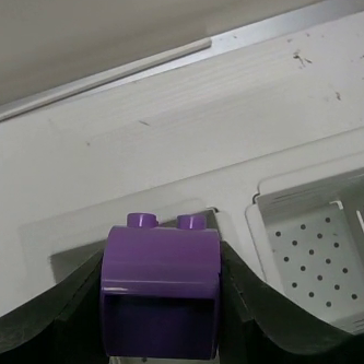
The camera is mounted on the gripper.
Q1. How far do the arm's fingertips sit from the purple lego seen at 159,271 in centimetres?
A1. 3.0

